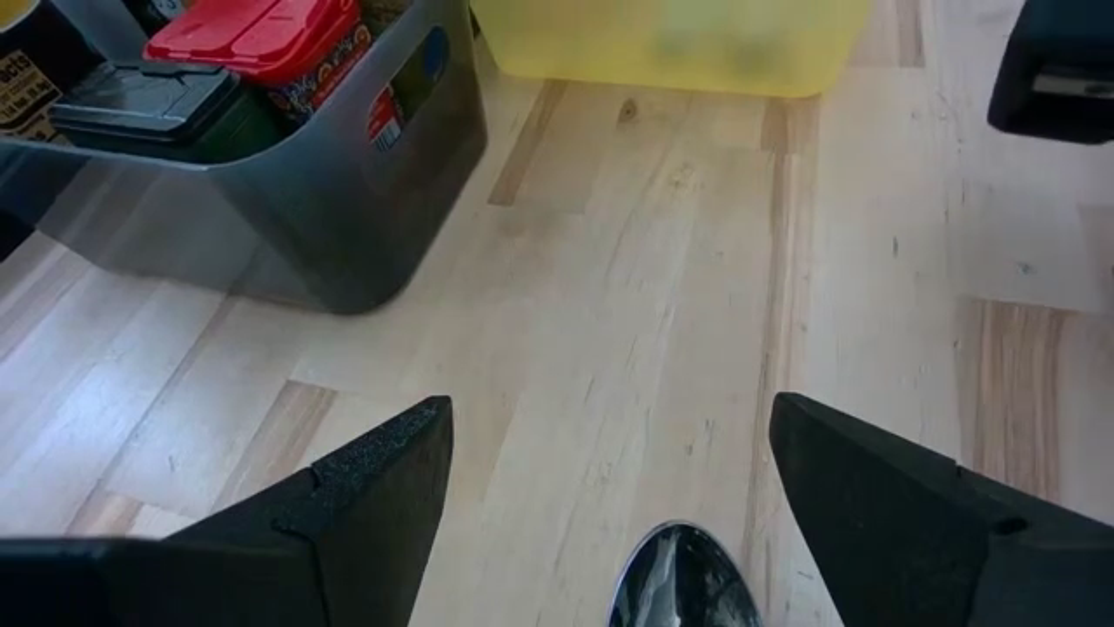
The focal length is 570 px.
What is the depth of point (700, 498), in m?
0.161
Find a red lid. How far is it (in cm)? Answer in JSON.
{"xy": [268, 37], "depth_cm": 17.4}
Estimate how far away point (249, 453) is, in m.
0.189
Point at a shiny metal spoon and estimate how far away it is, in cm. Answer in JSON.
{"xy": [683, 586], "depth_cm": 12.9}
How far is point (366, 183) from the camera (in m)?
0.187
